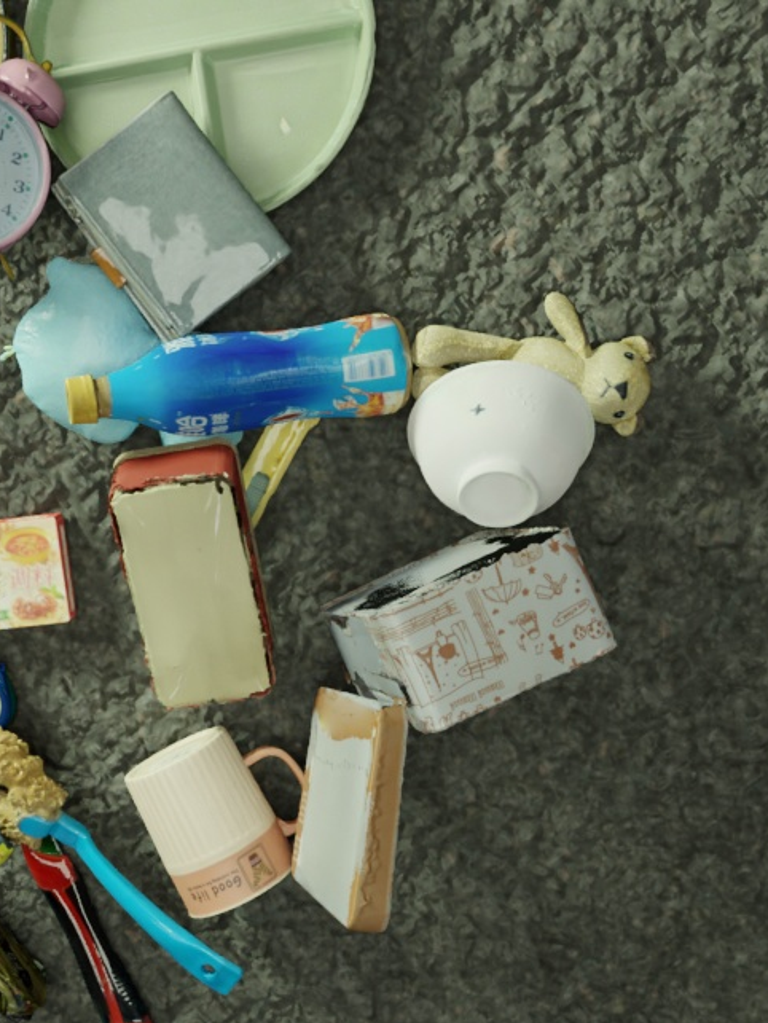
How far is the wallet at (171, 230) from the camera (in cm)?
94.4
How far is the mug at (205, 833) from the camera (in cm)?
100.3
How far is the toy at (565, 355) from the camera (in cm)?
93.9
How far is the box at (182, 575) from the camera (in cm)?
95.5
